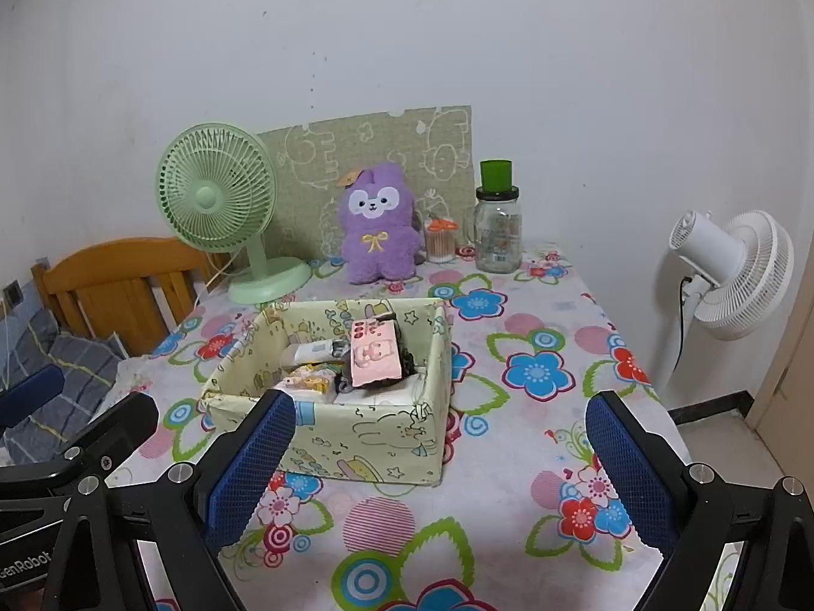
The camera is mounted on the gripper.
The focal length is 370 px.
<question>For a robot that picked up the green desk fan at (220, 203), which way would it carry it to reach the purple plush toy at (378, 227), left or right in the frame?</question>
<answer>Right</answer>
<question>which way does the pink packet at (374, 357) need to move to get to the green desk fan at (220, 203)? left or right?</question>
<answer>Left</answer>
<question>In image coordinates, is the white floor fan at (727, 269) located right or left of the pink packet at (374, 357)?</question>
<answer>Right</answer>
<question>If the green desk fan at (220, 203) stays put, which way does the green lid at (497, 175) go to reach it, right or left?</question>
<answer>Left</answer>
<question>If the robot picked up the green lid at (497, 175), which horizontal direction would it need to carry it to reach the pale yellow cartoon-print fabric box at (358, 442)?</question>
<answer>Left</answer>
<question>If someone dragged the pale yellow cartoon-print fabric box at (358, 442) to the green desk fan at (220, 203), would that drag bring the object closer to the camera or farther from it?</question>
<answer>Farther</answer>
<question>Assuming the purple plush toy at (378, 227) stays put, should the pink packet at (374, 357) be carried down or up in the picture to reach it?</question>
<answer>Up</answer>
